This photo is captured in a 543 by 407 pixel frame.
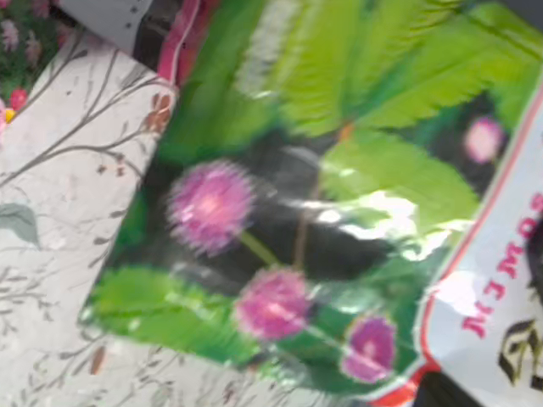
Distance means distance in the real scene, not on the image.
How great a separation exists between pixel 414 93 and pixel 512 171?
0.117 ft

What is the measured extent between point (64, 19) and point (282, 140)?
8.3 cm

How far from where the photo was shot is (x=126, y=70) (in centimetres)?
20.0

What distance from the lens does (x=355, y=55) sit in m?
0.14

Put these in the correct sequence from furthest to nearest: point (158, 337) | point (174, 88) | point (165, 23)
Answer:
point (174, 88) > point (165, 23) > point (158, 337)

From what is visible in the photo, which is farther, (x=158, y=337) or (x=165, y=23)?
(x=165, y=23)

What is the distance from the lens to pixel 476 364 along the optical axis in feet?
0.57

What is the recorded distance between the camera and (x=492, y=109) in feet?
0.52

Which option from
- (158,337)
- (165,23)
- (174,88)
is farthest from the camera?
(174,88)

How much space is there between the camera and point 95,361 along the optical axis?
22.9 centimetres

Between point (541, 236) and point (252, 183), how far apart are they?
0.08m

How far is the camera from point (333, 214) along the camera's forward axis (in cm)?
14.6

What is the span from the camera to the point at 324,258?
0.15 meters

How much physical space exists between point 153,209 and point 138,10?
9.0 centimetres

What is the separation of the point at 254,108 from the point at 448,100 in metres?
0.05

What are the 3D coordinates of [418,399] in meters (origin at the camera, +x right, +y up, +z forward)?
(0.021, -0.028, 0.109)

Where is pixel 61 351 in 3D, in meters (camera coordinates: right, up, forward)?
(-0.077, -0.051, 0.209)

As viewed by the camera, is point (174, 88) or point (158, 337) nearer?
point (158, 337)

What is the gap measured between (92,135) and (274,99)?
87mm

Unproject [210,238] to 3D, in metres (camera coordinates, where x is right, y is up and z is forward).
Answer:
(-0.015, -0.007, 0.135)

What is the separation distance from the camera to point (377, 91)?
0.14 meters

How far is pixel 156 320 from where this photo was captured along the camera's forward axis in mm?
134
